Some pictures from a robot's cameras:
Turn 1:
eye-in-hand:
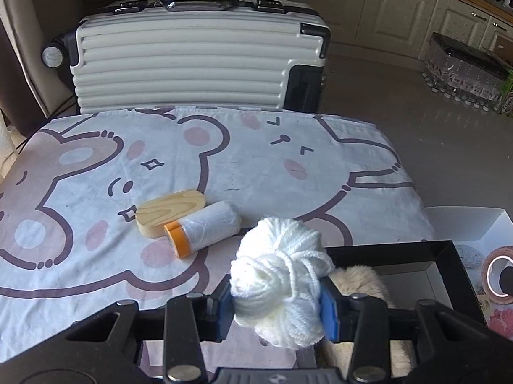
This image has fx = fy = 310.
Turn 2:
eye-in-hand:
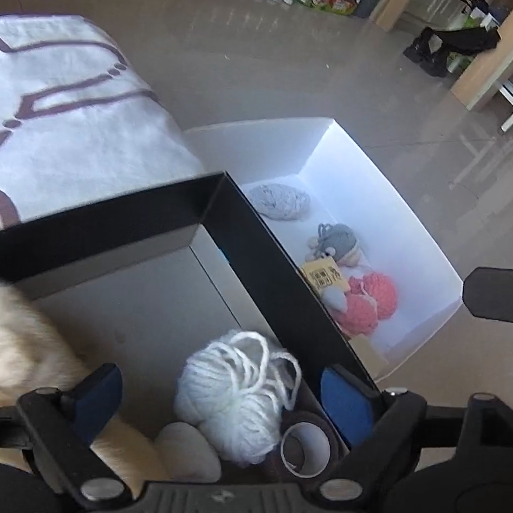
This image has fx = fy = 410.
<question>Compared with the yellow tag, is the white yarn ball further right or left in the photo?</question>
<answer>Left</answer>
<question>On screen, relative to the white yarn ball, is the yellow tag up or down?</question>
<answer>Up</answer>
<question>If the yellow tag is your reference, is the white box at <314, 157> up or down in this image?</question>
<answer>Up</answer>
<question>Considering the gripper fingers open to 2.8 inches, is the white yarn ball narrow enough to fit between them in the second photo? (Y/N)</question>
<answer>Y</answer>
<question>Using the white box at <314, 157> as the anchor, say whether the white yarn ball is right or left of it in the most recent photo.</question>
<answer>Left</answer>
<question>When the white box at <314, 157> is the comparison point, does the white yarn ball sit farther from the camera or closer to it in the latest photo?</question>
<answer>Closer</answer>
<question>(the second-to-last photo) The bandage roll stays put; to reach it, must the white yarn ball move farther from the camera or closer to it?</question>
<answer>Farther</answer>
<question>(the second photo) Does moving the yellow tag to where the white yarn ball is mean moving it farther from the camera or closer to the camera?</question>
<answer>Closer</answer>
